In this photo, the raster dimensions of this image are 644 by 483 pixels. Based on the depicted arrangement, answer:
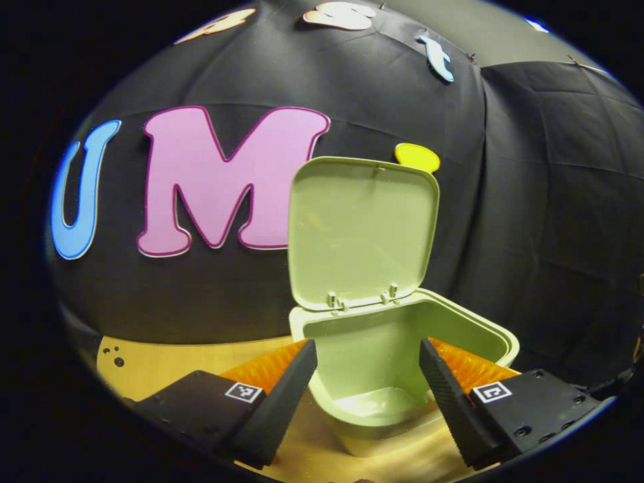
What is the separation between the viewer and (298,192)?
0.661 ft

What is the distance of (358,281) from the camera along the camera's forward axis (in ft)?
0.82

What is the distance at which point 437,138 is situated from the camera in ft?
1.39

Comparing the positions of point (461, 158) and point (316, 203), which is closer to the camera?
point (316, 203)

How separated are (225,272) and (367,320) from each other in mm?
294

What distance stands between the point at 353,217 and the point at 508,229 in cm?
55.2

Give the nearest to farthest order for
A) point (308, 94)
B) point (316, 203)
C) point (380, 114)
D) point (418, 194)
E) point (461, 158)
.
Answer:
point (316, 203) → point (418, 194) → point (308, 94) → point (380, 114) → point (461, 158)

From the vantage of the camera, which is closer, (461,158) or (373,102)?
(373,102)

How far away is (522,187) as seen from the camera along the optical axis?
1.280 feet

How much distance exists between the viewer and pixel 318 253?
0.747 feet

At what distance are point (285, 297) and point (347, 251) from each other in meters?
0.28

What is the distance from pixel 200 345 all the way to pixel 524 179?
1.06m

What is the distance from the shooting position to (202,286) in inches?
15.41

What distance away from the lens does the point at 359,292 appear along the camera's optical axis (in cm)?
25.7

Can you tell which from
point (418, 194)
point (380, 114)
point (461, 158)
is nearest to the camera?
point (418, 194)

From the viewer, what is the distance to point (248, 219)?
37.9 cm

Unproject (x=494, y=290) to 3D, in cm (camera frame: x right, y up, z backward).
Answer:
(54.1, -17.8, -50.3)

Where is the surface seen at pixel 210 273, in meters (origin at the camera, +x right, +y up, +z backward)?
(-0.227, -0.069, -0.390)

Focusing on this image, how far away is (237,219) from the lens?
373 millimetres

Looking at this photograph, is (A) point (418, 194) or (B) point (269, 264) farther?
(B) point (269, 264)

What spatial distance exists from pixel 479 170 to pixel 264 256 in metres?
0.66

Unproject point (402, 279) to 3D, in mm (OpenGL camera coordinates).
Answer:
(107, -58, -269)

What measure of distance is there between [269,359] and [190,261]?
1.126 ft
